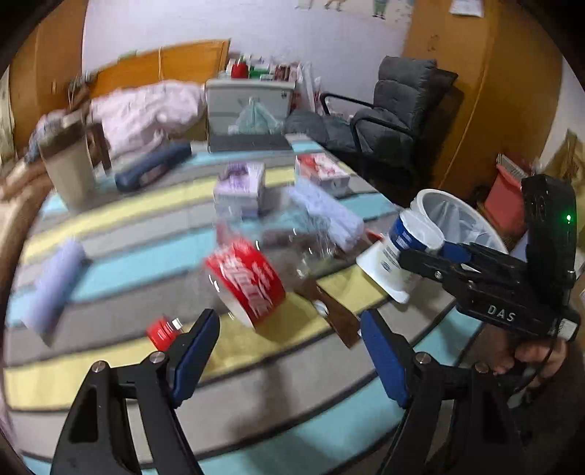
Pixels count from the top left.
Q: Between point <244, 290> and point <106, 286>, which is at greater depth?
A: point <106, 286>
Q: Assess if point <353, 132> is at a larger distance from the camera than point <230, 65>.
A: no
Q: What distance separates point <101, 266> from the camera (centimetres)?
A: 18.0
